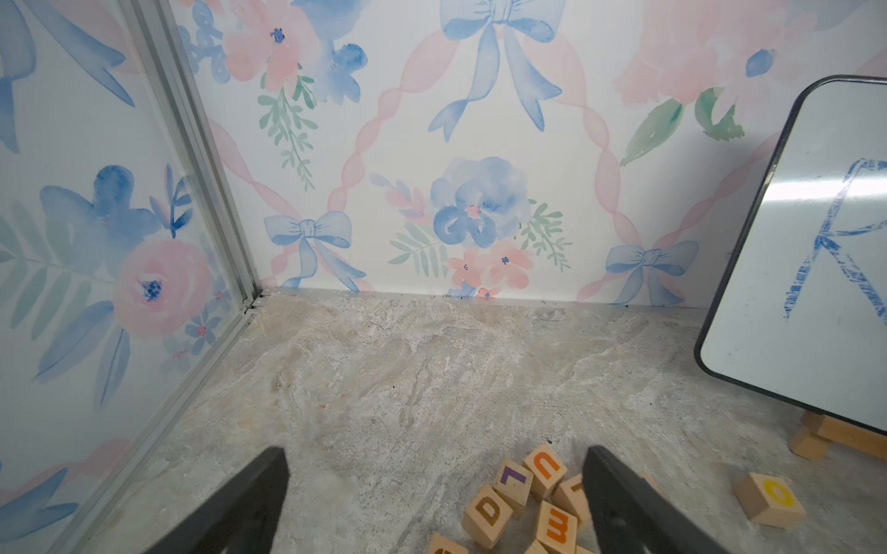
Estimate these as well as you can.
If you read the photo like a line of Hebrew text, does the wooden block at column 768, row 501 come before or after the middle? before
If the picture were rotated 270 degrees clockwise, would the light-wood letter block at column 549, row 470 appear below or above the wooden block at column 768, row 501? below
